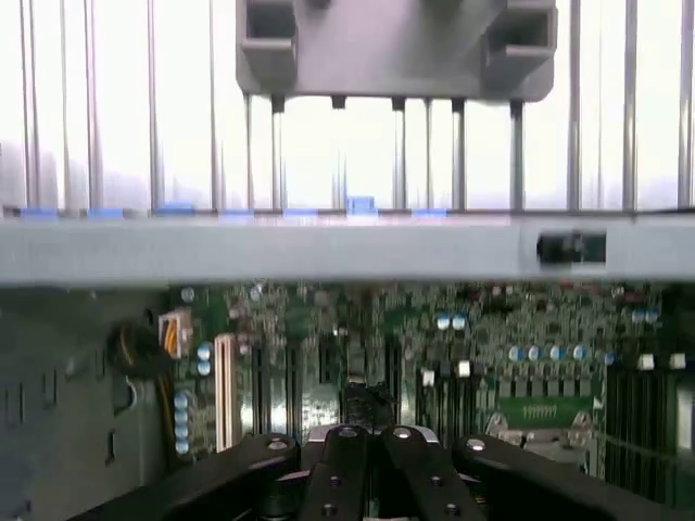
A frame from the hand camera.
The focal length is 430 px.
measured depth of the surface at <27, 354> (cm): 14.9
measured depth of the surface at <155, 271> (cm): 11.2
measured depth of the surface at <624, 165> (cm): 28.6
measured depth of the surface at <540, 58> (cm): 24.4
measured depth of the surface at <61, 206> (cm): 27.0
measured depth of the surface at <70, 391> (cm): 17.3
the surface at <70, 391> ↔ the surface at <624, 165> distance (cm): 34.3
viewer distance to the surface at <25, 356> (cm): 14.8
